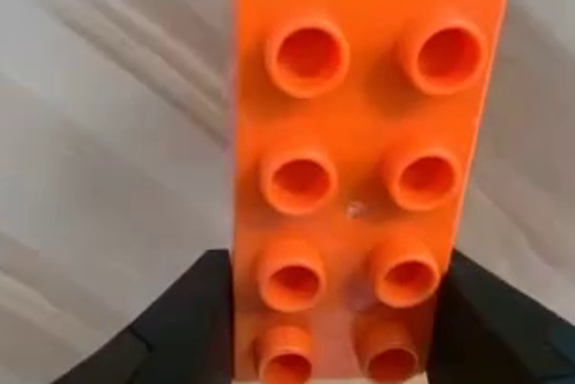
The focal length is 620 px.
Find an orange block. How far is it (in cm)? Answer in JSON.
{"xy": [367, 25], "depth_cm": 7.1}
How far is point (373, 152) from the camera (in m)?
0.079
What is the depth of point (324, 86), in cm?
7.1
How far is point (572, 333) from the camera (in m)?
0.072
